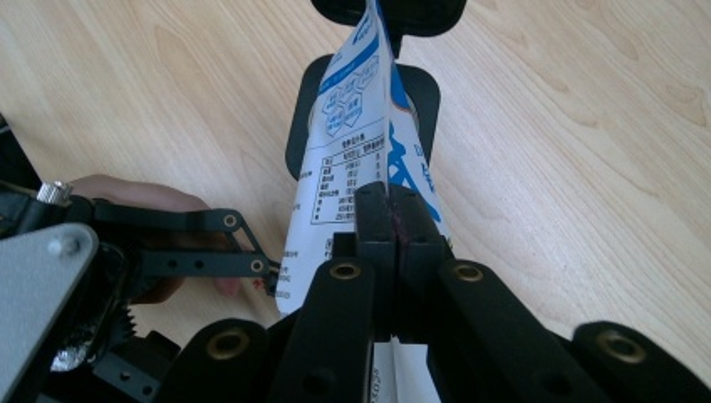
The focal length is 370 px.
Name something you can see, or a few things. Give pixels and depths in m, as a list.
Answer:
- white-and-blue printed plastic pouch (363, 126): 0.122 m

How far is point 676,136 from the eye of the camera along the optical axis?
0.262 m

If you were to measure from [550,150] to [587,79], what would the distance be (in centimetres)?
6.2

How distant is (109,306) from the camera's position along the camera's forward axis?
0.449 ft

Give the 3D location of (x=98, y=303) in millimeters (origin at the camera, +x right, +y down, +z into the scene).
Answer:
(-96, 38, 135)

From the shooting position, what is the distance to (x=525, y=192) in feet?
0.857

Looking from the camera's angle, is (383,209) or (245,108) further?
(245,108)

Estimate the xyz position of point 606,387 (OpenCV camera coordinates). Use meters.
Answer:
(0.036, 0.026, 0.052)

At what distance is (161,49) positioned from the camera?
28.6cm

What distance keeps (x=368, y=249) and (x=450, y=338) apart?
0.024 meters

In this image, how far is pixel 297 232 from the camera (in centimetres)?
12.4

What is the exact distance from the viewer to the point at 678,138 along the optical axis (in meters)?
0.262

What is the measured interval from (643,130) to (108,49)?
16.25 inches

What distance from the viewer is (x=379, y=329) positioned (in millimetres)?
81

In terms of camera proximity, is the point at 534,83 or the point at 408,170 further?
the point at 534,83

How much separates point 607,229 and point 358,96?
0.741 ft

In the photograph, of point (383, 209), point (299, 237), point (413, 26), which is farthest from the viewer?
point (413, 26)

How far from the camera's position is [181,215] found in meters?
0.146
